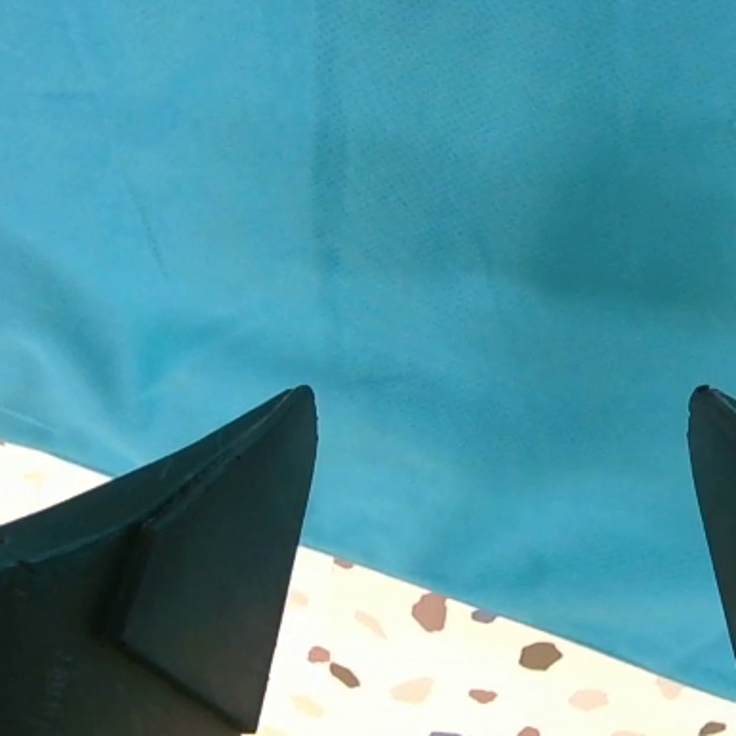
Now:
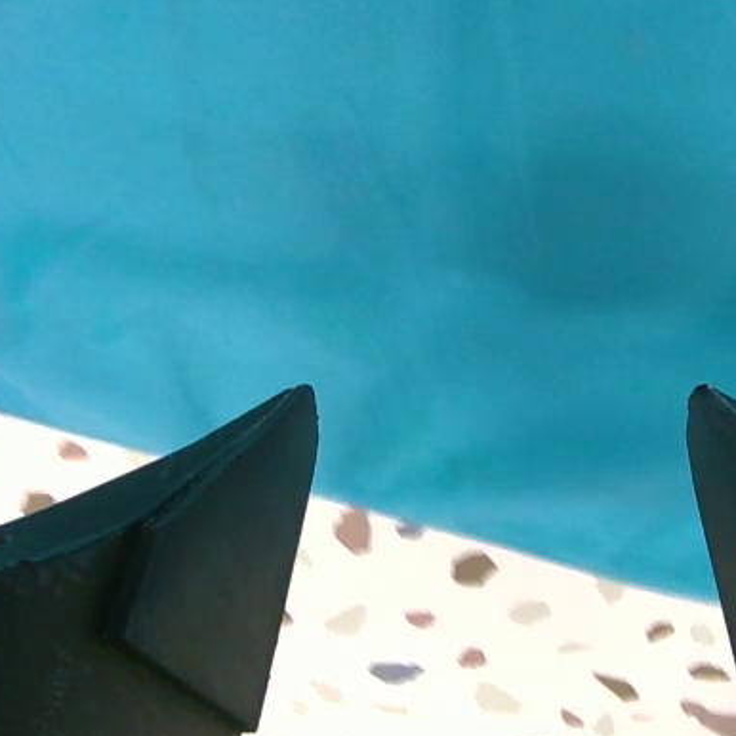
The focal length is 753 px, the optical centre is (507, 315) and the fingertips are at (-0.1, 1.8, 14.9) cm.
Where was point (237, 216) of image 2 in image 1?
[357, 331]
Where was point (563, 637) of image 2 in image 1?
[618, 726]
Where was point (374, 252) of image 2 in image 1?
[484, 374]
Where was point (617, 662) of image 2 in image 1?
out of view
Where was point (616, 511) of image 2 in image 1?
[686, 623]
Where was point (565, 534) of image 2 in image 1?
[634, 638]
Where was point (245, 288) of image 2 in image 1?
[359, 397]
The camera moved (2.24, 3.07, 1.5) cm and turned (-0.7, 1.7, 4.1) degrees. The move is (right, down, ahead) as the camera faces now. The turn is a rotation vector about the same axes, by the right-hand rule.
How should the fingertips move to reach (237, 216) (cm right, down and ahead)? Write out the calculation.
Match in image 1: (357, 331)
Lens distortion: small
Without the rotation = (357, 331) rotated by (0.7, -1.7, -4.1) degrees = (335, 333)
Shift in y = 333 - 216 = 117 px
Pixels from centre = 333 - 315 = 18 px
Depth = (focal length * move down - pixels from centre * move ahead) / shift = (753 * 3.07 - 18 * 1.5) / 117 = (2311.71 - 27) / 117 = 2284.71 / 117 = 19.5 cm
Right of the camera = (x - centre x) * depth / focal length = (237 - 507) * 19.5 / 753 = -7.0 cm
Down from the camera = (y - centre y) * depth / focal length = (216 - 315) * 19.5 / 753 = -2.6 cm
Offset = (right, down, depth) - fingertips = (-7.0, -2.6, 19.5) - (-0.1, 1.8, 14.9) = (-6.9, -4.4, 4.6) cm
Would closing now pinch that exact spot? no
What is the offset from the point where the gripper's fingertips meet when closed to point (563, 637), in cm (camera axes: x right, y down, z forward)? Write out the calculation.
Match in image 1: (618, 726)
Lens distortion: small
Without the rotation = (618, 726) rotated by (0.7, -1.7, -4.1) degrees = (623, 704)
Shift in y = 704 - 637 = 67 px
Pixels from centre = 704 - 315 = 389 px
Depth = (focal length * move down - pixels from centre * move ahead) / shift = (753 * 3.07 - 389 * 1.5) / 67 = (2311.71 - 583.5) / 67 = 1728.21 / 67 = 25.8 cm
Right of the camera = (x - centre x) * depth / focal length = (563 - 507) * 25.8 / 753 = 1.9 cm
Down from the camera = (y - centre y) * depth / focal length = (637 - 315) * 25.8 / 753 = 11.0 cm
Offset = (right, down, depth) - fingertips = (1.9, 11.0, 25.8) - (-0.1, 1.8, 14.9) = (2.0, 9.2, 10.9) cm
Would closing now pinch that exact spot? no
